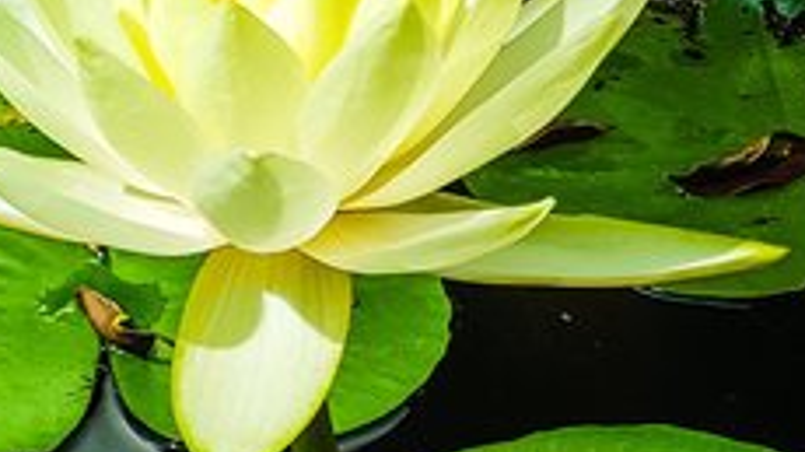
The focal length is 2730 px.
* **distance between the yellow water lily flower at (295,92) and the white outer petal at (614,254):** 0.063 meters
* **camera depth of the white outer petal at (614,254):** 0.474 meters
